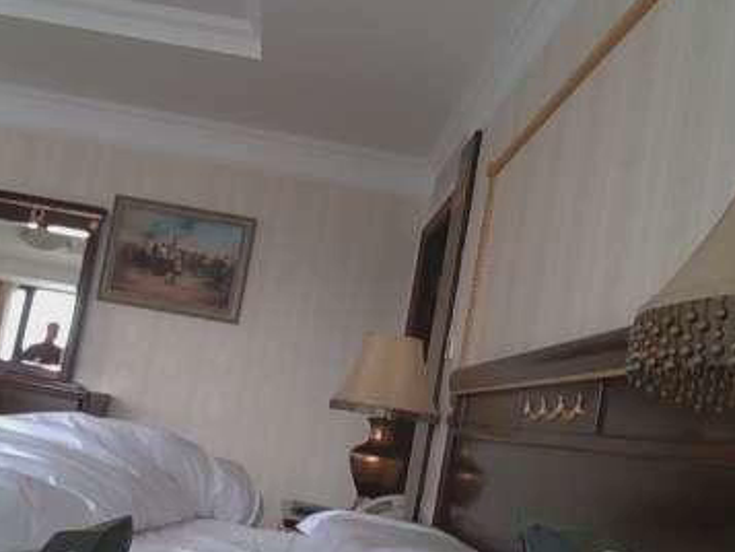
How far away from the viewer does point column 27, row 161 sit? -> Around 4.48 m
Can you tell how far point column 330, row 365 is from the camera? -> Around 4.48 m
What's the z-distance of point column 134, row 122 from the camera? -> Around 4.58 m
